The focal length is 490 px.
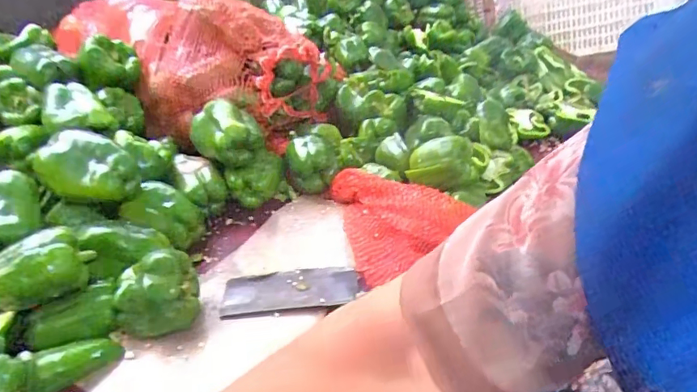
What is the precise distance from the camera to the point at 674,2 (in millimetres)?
1466

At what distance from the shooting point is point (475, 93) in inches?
41.94

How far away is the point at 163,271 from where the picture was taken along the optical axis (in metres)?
0.543

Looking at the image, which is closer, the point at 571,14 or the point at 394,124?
the point at 394,124

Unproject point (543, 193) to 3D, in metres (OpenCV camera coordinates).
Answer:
(0.092, -0.001, 0.232)

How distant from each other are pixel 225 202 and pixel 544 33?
1.273 meters

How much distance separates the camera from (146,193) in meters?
0.674

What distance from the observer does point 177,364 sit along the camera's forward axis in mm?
528

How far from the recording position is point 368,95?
3.035 feet

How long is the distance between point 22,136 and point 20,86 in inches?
4.46

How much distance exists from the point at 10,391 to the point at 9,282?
0.408 feet

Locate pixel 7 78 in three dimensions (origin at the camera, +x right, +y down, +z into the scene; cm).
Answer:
(-51.3, -17.7, 75.7)

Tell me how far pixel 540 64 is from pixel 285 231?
770 mm

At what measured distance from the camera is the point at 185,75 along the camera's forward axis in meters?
0.835

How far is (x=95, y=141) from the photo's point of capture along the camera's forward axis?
2.114ft

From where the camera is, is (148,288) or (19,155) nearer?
(148,288)

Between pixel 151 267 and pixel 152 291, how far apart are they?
26mm

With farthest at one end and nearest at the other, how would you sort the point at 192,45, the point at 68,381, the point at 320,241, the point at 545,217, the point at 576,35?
the point at 576,35 > the point at 192,45 > the point at 320,241 > the point at 68,381 > the point at 545,217

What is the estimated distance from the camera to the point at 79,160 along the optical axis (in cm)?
64.0

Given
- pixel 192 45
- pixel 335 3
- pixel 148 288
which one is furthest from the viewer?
pixel 335 3

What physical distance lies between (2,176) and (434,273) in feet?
1.935

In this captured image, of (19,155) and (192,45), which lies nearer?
(19,155)

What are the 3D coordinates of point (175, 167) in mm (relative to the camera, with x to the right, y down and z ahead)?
(-263, -43, 758)
